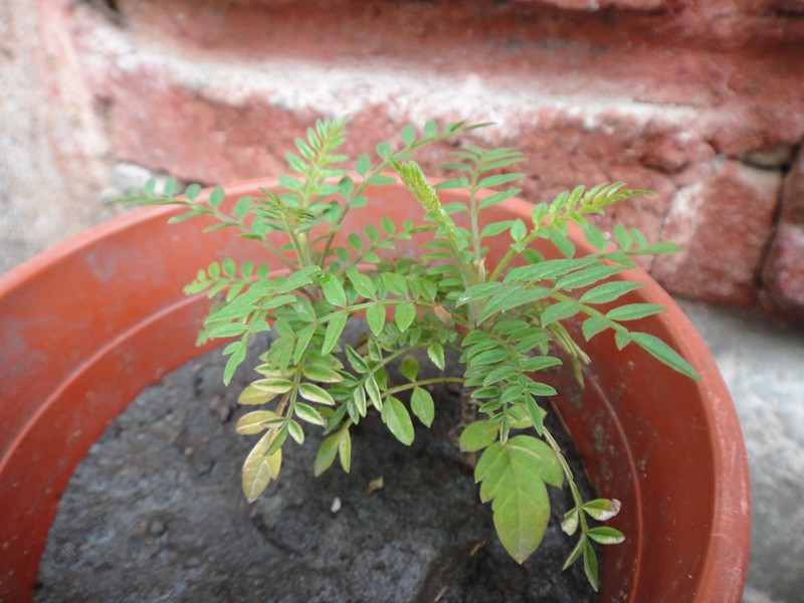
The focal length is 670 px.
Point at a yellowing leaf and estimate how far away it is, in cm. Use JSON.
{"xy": [260, 467], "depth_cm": 21.3}
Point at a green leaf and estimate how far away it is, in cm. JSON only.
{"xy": [519, 490], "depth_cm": 17.5}
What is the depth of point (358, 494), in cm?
25.4
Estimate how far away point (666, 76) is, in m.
0.314
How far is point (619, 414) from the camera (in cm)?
23.8
